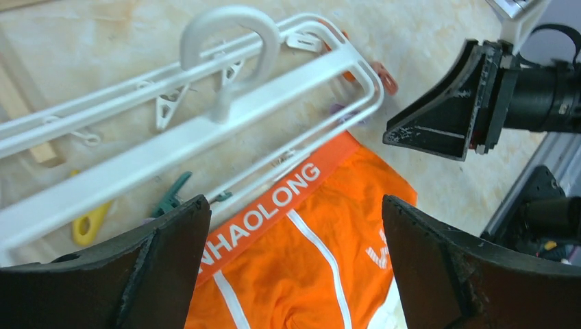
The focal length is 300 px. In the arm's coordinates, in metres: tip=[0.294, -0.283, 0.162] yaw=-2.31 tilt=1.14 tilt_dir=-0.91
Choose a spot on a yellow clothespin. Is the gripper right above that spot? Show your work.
Yellow clothespin: at (88, 224)
Where the gripper would land: (243, 218)
Gap right in the picture ≈ -0.122 m
Gap up in the picture ≈ -0.009 m
Picture right, in the arm's axes = (cos(yaw), sin(yaw)) = (cos(-2.31), sin(-2.31)) = (-0.674, -0.739)
Picture up, in the arm's axes = (-sin(yaw), cos(yaw)) = (0.739, -0.674)
Move = gap right * picture right + gap up * picture up = -0.122 * (-0.674, -0.739) + (-0.009) * (0.739, -0.674) = (0.076, 0.096) m
Goal = tip + move = (0.294, -0.283) + (0.076, 0.096) = (0.370, -0.187) m
Distance to move = sqrt(0.076^2 + 0.096^2) = 0.122 m
Lined up (within 0.02 m)? 0.122 >= 0.02, so no
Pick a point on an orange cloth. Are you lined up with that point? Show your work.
Orange cloth: at (297, 273)
Where the gripper would land: (243, 218)
Gap right in the picture ≈ 0.051 m
Gap up in the picture ≈ -0.051 m
Picture right, in the arm's axes = (cos(yaw), sin(yaw)) = (cos(-2.31), sin(-2.31)) = (-0.674, -0.739)
Picture up, in the arm's axes = (-sin(yaw), cos(yaw)) = (0.739, -0.674)
Move = gap right * picture right + gap up * picture up = 0.051 * (-0.674, -0.739) + (-0.051) * (0.739, -0.674) = (-0.072, -0.003) m
Goal = tip + move = (0.294, -0.283) + (-0.072, -0.003) = (0.222, -0.286) m
Distance to move = sqrt((-0.072)^2 + (-0.003)^2) = 0.072 m
Lined up (within 0.02 m)? 0.072 >= 0.02, so no
